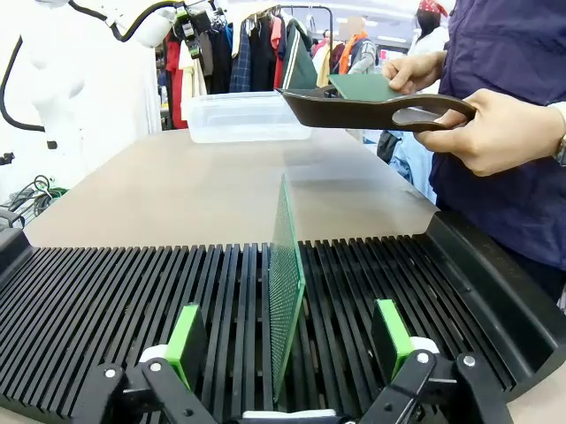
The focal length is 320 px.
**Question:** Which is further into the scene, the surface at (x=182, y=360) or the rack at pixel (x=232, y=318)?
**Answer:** rack at pixel (x=232, y=318)

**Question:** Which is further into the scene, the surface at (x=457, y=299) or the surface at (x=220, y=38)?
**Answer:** surface at (x=220, y=38)

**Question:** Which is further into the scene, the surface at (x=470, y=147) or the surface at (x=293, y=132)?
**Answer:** surface at (x=293, y=132)

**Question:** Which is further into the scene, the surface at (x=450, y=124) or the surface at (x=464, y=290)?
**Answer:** surface at (x=450, y=124)

